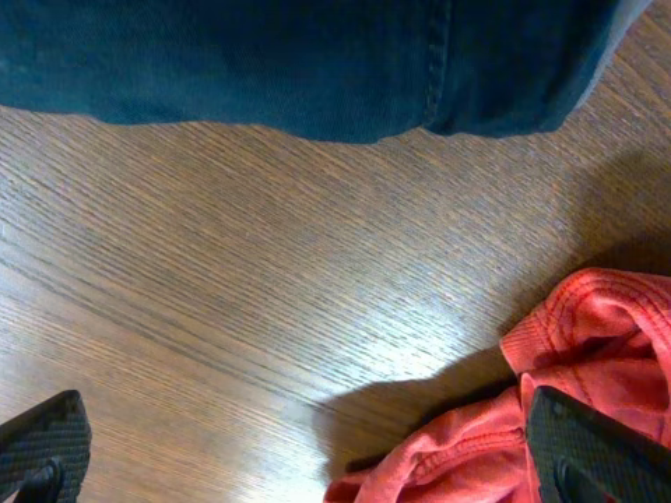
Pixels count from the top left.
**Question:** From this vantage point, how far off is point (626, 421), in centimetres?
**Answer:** Approximately 16.0 centimetres.

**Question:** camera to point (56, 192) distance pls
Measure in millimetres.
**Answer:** About 149 millimetres.

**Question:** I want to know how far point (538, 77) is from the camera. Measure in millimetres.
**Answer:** Somewhere near 76 millimetres.

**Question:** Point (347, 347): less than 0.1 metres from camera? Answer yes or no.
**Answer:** No.

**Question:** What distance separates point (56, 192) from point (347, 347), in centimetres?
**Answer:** Roughly 12.1 centimetres in a straight line.

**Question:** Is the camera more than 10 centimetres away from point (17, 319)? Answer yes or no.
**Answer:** Yes.

